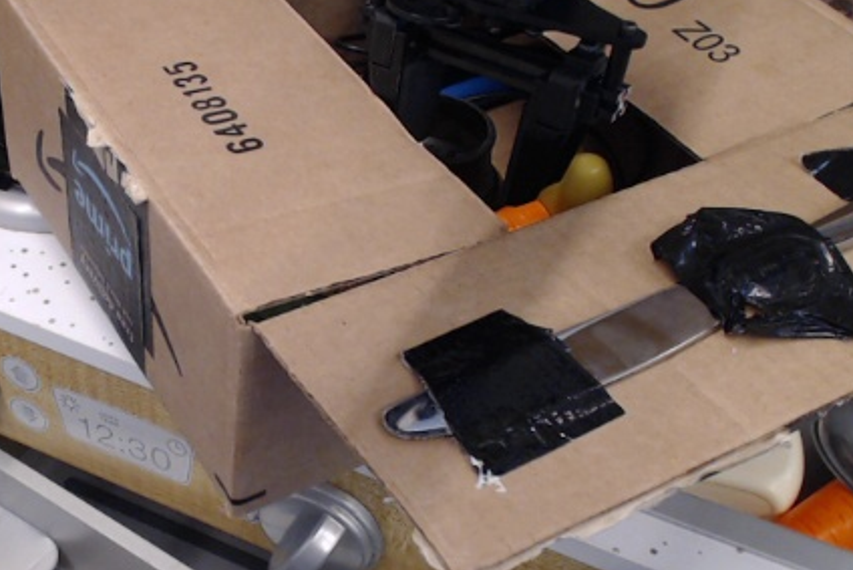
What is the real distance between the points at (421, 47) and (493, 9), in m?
0.038
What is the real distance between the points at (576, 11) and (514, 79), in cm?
2.9
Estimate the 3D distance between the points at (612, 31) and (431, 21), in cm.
6.6
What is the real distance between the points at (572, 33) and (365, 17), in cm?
8.1
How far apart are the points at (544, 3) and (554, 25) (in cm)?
1.5
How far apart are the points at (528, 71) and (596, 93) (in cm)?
2.5
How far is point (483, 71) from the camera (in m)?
0.415
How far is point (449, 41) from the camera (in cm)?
41.8
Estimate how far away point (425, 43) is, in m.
0.425
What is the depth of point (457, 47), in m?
0.418
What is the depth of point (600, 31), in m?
0.385
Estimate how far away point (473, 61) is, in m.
0.416
